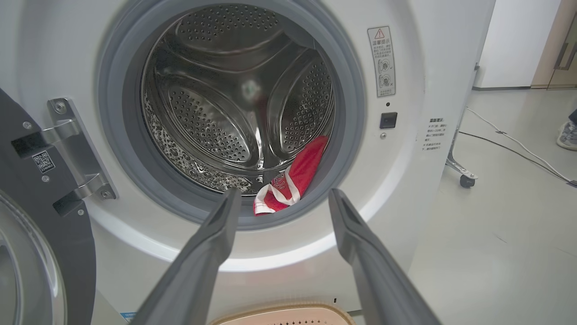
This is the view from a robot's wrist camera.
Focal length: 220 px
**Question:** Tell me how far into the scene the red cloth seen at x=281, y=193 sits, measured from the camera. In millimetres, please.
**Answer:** 315 millimetres.

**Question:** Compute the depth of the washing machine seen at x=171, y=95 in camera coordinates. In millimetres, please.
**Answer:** 587 millimetres.

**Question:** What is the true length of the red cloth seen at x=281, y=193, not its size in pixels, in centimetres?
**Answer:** 12.9 centimetres.

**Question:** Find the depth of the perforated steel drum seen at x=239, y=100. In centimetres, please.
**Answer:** 60.5 centimetres.

